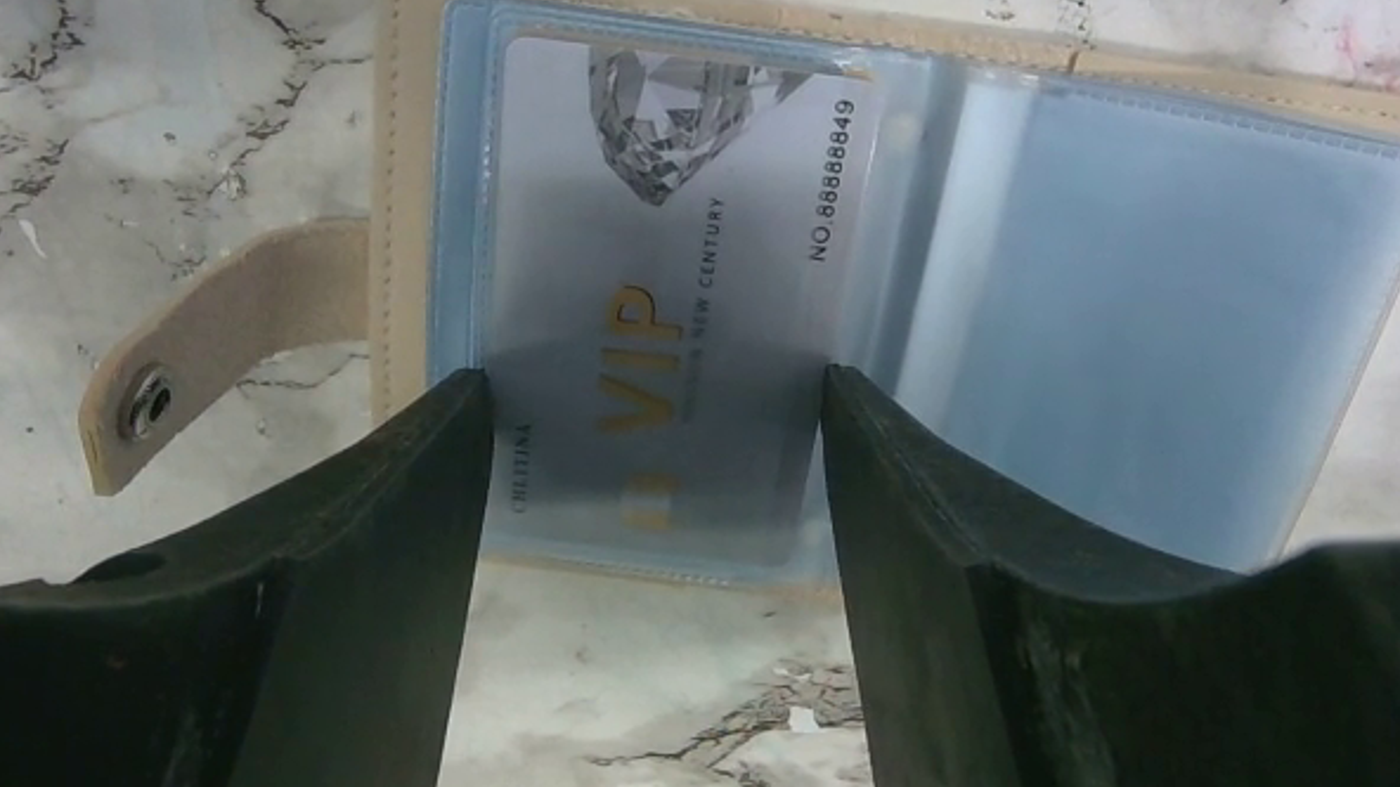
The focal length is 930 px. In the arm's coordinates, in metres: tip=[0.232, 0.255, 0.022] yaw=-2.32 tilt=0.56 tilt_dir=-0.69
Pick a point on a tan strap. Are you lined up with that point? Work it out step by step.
Tan strap: at (289, 294)
Going straight down, the gripper lands at: (659, 390)
Gap right in the picture ≈ -0.058 m
Gap up in the picture ≈ 0.017 m
Picture right, in the arm's axes = (cos(yaw), sin(yaw)) = (cos(-2.32), sin(-2.32)) = (-0.681, -0.732)
Picture up, in the arm's axes = (-sin(yaw), cos(yaw)) = (0.732, -0.681)
Move = gap right · picture right + gap up · picture up = -0.058 · (-0.681, -0.732) + 0.017 · (0.732, -0.681) = (0.052, 0.031) m
Goal = tip + move = (0.232, 0.255) + (0.052, 0.031) = (0.284, 0.286) m
Distance to move = √(0.052² + 0.031²) = 0.061 m
Lined up (within 0.02 m)? 0.061 ≥ 0.02, so no
